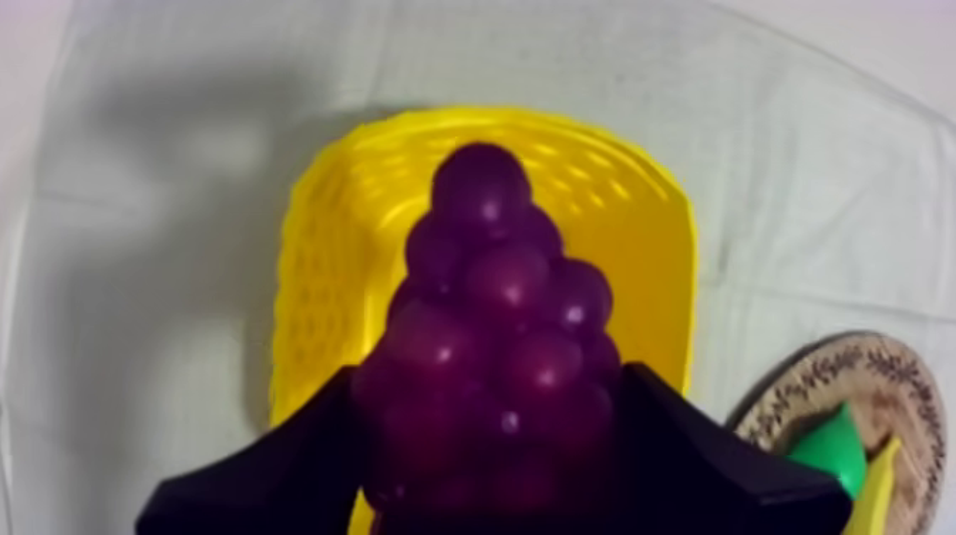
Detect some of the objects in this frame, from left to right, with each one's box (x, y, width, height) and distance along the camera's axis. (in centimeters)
yellow plastic basket: [272, 108, 424, 316]; 29.4 cm
brown patterned plate: [730, 333, 216, 202]; 37.6 cm
green plastic object: [787, 403, 79, 96]; 32.2 cm
yellow banana: [844, 437, 58, 98]; 34.4 cm

